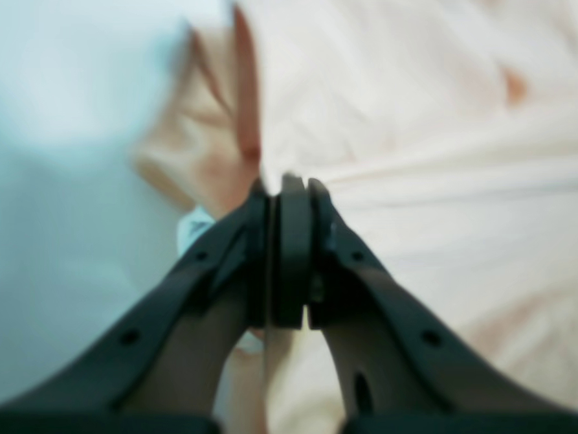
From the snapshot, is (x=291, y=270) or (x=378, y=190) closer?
(x=291, y=270)

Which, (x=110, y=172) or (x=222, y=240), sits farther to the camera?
(x=110, y=172)

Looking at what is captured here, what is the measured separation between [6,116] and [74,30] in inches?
2.80

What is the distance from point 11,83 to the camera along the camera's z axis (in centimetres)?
22.6

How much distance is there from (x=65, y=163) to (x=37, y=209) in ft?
0.113

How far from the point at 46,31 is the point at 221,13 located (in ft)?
0.378

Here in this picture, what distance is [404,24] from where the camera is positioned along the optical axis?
0.213 m

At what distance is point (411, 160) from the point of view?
0.205 meters

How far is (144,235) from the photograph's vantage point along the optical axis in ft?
0.720

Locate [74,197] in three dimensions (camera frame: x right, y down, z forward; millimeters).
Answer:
(-136, -13, 222)

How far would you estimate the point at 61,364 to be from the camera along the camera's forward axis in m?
0.218

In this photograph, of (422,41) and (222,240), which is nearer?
(222,240)

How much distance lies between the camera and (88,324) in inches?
8.61

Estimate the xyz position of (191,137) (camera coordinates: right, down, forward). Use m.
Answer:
(-0.057, -0.046, 0.206)

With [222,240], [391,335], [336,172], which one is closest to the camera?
[391,335]

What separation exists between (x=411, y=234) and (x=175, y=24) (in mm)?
196

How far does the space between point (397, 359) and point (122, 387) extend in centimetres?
4.5

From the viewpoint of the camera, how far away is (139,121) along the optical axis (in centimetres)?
22.2

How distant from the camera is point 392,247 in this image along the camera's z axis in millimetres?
204

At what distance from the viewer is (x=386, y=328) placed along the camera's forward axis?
67 mm

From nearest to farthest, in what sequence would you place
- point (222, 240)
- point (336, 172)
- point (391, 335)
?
point (391, 335) → point (222, 240) → point (336, 172)

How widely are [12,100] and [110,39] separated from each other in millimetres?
75

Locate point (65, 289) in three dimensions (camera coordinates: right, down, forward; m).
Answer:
(-0.142, 0.046, 0.220)
